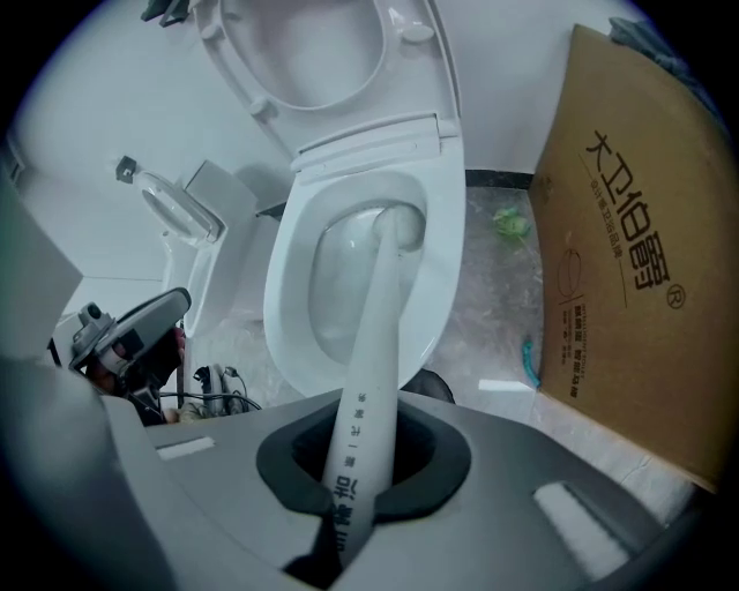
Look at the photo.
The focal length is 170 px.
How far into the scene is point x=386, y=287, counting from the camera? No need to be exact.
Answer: About 12 cm.
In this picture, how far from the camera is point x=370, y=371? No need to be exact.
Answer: About 8 cm.
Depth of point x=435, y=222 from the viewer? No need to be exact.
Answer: Around 22 cm.
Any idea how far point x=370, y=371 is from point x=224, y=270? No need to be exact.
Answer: I get 83 cm.
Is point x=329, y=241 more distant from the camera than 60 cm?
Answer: no
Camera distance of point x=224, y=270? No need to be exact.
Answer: Depth: 61 cm.
